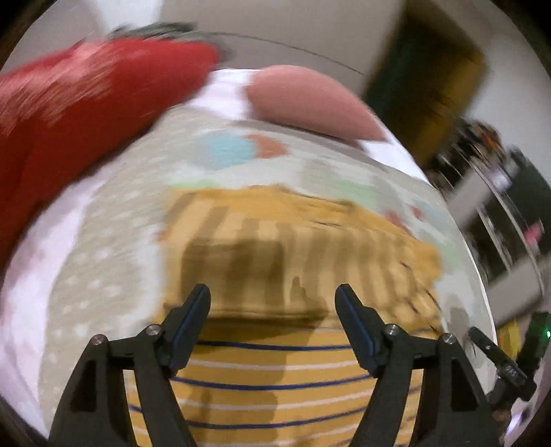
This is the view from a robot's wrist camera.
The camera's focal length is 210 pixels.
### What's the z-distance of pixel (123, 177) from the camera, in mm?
Estimated at 252 millimeters.

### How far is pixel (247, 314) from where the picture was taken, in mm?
I'd say 178 millimeters.

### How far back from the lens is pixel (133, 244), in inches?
Around 8.0 inches.

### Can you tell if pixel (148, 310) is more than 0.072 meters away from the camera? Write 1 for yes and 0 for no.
1

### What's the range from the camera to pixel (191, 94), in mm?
Roughly 491 millimeters from the viewpoint.

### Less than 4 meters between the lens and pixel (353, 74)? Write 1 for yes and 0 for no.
1

